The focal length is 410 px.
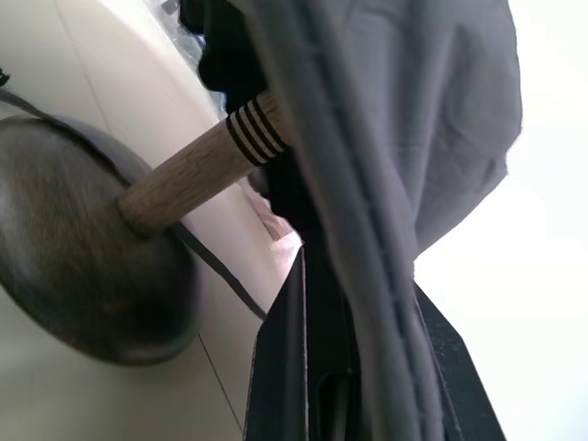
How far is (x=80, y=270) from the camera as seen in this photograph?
0.435 feet

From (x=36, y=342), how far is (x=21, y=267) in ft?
0.074

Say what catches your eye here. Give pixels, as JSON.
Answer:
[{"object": "hat stand", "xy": [84, 233]}]

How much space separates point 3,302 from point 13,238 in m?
0.020

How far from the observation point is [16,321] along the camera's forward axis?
0.111 meters

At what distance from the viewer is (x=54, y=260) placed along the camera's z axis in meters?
0.126

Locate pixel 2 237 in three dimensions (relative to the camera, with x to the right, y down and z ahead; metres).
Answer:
(-0.087, 0.005, 0.117)

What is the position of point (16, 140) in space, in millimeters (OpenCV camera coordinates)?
(-97, -28, 137)

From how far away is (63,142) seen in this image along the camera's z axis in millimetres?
154

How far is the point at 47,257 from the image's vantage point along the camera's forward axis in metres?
0.125

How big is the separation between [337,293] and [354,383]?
0.60 inches

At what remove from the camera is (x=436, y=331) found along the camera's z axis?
0.067m

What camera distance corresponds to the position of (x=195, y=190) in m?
0.152

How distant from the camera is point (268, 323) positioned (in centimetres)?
6.7
